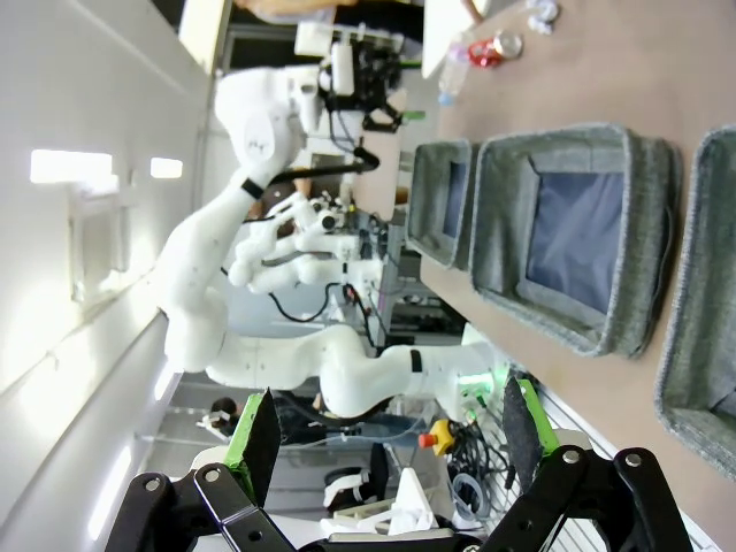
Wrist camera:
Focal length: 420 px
> What is the distance between the camera and the spot at x=121, y=342? In metres, please. Round it. Digits only.
3.10
> What depth would a depth sensor at the camera report for the spot at x=427, y=291? In metres, please. Round it. Digits only.
2.02
> Checking: how far is the spot at x=271, y=355 from my camera right now? In metres, please. Round it. Digits only.
0.82
> As seen in the photo, which lies farther from the camera: the spot at x=282, y=368 or the spot at x=533, y=271?
spot at x=282, y=368
> Estimate the camera's range to the spot at x=574, y=308. In metres, please. Round it. Digits only.
0.47
